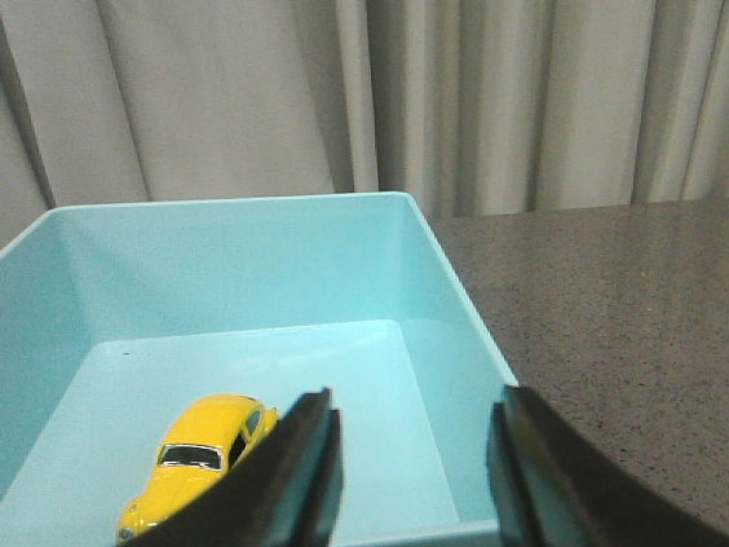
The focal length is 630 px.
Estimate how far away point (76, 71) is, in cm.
55.5
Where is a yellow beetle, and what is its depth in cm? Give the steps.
Location: (220, 427)
Edges: (116, 531), (251, 397)
Span in the image = √((251 − 116)² + (531 − 397)²) = 190 px
Actual span ≈ 8.7 cm
Depth = focal length × actual span ÷ span in the image = 630 × 8.7 ÷ 190 = 28.8 cm
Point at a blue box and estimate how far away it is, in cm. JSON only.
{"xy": [142, 309], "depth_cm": 44.3}
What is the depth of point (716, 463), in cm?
34.2
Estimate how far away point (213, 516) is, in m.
0.076
